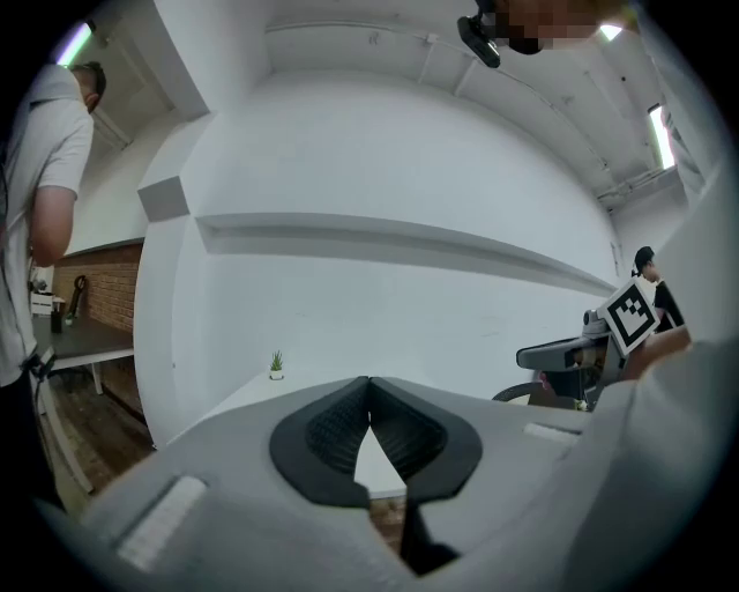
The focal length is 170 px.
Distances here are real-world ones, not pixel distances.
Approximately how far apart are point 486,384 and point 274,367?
1213 mm

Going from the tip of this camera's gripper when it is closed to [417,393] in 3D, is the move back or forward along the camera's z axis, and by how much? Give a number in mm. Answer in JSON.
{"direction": "back", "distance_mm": 26}

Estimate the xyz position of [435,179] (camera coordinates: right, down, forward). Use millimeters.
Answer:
(358, -615, 812)

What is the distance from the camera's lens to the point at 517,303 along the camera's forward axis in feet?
3.26

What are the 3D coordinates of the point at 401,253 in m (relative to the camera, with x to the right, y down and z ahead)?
(0.170, -0.213, 0.913)

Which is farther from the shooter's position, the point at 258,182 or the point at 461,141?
the point at 461,141

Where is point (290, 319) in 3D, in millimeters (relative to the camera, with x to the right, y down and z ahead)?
(-390, 130, 808)

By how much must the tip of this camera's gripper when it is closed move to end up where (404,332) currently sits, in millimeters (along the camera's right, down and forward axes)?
(172, 148, 763)

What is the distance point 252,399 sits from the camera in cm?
46.8

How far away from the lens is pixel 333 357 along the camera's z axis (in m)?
0.82

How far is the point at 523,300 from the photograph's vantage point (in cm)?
100.6

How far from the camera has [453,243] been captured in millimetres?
953

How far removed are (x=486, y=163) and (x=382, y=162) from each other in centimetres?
77.4

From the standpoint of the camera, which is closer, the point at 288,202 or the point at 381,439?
the point at 381,439

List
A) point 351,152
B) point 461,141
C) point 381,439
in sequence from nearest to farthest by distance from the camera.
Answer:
1. point 381,439
2. point 351,152
3. point 461,141

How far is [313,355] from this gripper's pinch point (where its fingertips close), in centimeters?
79.2

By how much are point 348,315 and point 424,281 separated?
441 millimetres

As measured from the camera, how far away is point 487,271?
98.0 cm

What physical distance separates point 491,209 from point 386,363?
3.469 feet

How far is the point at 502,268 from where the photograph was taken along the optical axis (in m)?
1.00

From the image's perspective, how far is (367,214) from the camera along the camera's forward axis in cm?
73.8

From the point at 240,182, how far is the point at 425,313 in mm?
1189

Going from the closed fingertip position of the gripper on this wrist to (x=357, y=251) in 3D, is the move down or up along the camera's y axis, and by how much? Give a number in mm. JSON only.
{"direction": "up", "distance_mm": 271}

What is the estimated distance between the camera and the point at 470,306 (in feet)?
3.08

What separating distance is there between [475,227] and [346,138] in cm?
85.7

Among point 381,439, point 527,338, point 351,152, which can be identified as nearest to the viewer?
point 381,439
